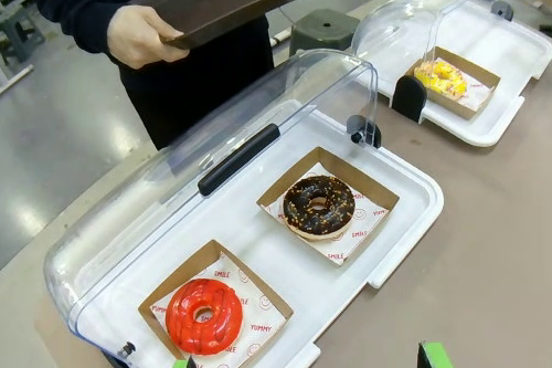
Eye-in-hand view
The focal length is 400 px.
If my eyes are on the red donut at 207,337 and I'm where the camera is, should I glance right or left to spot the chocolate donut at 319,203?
Right.

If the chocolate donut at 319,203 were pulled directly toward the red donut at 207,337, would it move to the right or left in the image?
Left.

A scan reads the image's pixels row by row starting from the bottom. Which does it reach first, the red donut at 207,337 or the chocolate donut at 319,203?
The red donut.

